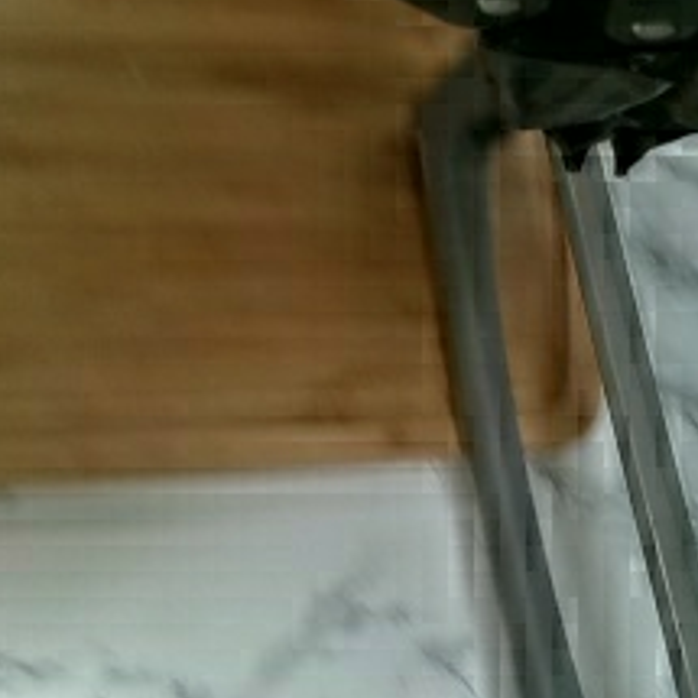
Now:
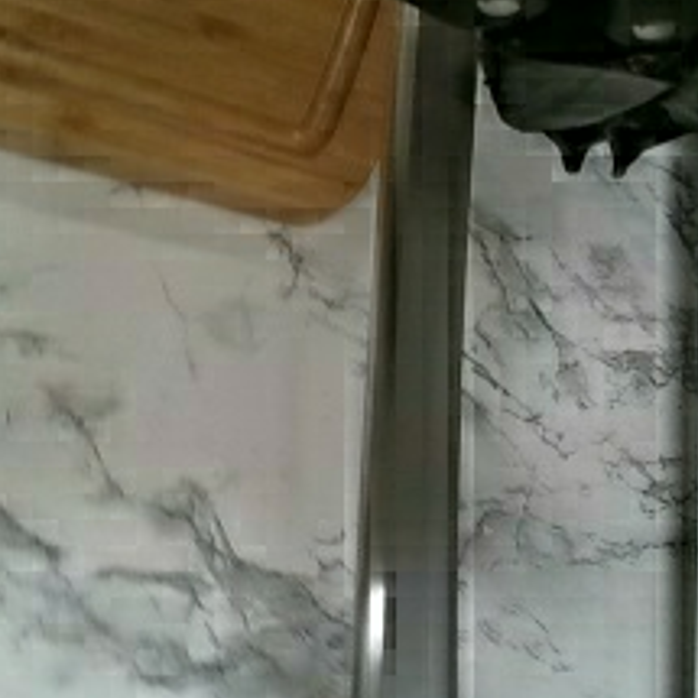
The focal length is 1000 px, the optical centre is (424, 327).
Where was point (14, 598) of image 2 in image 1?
out of view
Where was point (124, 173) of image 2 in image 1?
[427, 458]
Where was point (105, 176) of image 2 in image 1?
[408, 463]
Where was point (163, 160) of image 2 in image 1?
[460, 443]
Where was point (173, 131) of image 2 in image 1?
[460, 417]
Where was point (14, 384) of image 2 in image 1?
[397, 653]
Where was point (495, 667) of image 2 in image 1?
out of view
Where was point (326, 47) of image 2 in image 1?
[542, 308]
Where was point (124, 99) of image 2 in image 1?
[420, 405]
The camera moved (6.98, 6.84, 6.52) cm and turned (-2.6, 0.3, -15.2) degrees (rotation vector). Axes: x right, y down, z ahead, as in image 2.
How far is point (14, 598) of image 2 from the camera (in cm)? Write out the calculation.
Same point in image 1: out of view, so can't triangulate
Estimated depth ≈ 25.2 cm
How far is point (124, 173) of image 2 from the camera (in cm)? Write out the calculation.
Same point in image 1: (427, 458)
Lens distortion: small
With the camera's turn undone = (427, 458) rotated by (2.6, -0.3, 15.2) degrees = (394, 408)
Disparity in x = 394 − 124 = 270 px
Pixels from centre = 394 − 424 = -30 px
Depth = (focal length × move right − pixels from centre × move ahead) / disparity = (1000 × 6.98 − (-30) × 6.52) / 270 = (6980 − (-195.6)) / 270 = 7175.6 / 270 = 26.6 cm
